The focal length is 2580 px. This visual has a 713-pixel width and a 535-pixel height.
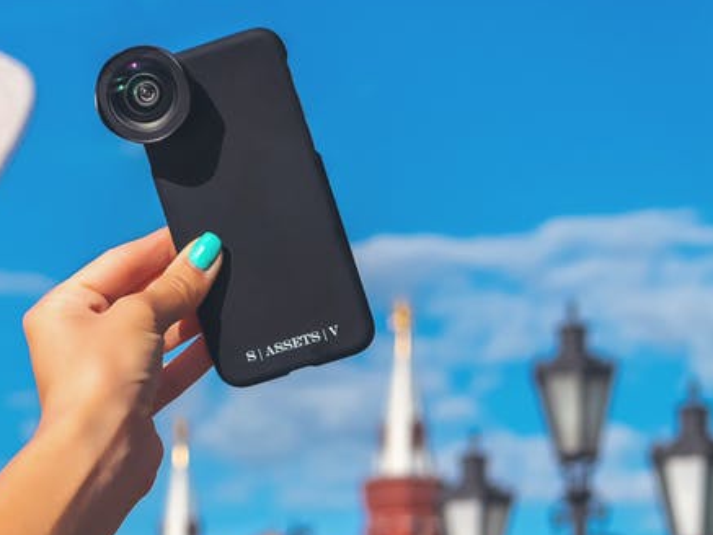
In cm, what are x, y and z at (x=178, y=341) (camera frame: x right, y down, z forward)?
(-12, 5, 176)

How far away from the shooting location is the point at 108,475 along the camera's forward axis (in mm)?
1552

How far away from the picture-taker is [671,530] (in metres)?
12.6

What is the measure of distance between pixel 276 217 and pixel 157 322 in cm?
13

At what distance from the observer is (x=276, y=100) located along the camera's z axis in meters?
1.76

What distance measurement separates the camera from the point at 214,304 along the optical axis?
173 cm

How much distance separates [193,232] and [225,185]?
0.13ft

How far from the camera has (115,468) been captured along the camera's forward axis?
156 cm

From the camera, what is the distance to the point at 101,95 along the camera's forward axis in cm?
175

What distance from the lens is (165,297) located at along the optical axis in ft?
5.47

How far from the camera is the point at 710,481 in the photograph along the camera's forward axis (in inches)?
491

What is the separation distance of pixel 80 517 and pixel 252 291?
26cm

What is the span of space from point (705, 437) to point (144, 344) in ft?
36.6

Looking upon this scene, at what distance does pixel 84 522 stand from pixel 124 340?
13 cm

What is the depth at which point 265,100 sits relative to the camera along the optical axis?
177 cm

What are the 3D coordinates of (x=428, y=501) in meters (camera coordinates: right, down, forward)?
(2.21, 7.21, 79.49)

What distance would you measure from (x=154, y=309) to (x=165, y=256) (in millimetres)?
103

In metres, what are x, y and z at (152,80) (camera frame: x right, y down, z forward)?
(-0.14, -0.13, 1.76)
